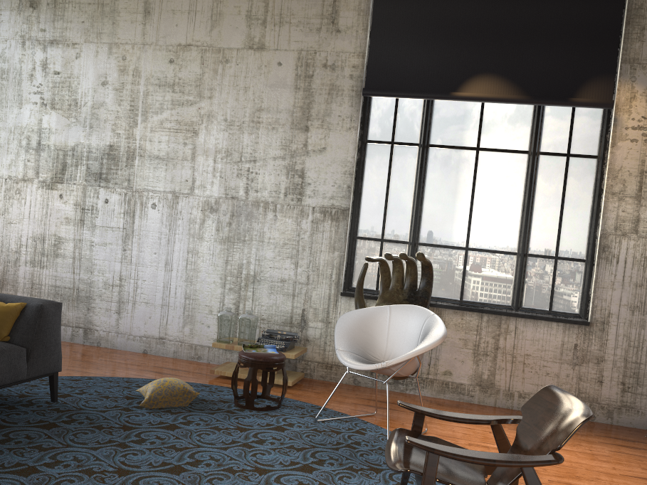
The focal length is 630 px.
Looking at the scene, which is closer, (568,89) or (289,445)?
(289,445)

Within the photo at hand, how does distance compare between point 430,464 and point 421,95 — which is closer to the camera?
point 430,464

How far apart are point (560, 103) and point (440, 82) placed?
47.0 inches

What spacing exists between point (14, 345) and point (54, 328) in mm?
336

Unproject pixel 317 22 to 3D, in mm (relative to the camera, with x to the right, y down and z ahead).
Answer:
(-67, -2352, 6833)

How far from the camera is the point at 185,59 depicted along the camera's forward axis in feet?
23.6

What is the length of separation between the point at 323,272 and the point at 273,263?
0.57 meters

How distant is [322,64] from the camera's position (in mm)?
6809

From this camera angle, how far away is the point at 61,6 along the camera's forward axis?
756cm

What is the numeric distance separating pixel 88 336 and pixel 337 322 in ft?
11.5

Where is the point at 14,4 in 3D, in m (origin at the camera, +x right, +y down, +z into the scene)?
(-3.68, -2.84, 7.72)

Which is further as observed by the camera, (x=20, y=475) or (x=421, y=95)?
(x=421, y=95)

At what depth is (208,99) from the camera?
7.11 metres

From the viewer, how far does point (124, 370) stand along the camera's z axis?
6366 mm

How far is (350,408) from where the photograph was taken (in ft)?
18.8

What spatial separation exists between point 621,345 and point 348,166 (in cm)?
327

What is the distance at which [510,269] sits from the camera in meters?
6.42

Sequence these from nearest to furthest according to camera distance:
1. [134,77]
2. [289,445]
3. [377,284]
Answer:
[289,445] < [377,284] < [134,77]

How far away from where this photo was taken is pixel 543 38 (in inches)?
247

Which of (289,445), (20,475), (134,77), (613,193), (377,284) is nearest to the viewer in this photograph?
(20,475)

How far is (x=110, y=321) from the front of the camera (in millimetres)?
7358

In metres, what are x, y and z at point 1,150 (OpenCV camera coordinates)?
(-3.88, -1.11, 7.74)

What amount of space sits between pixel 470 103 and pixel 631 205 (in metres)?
1.88
